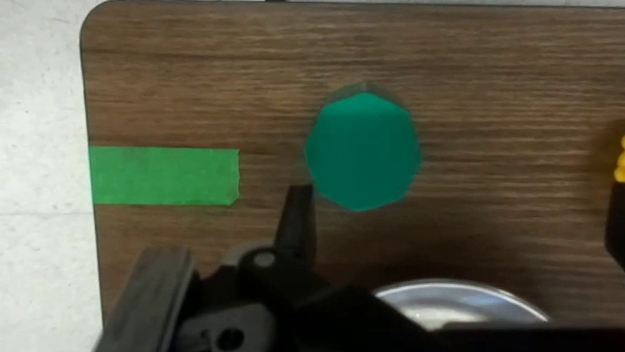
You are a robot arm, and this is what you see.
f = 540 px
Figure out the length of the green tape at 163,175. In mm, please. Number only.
61
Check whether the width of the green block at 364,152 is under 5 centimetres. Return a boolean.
true
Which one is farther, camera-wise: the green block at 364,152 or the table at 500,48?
table
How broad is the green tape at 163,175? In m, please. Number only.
0.024
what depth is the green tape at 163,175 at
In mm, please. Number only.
224
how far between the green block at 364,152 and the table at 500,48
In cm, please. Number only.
7.9
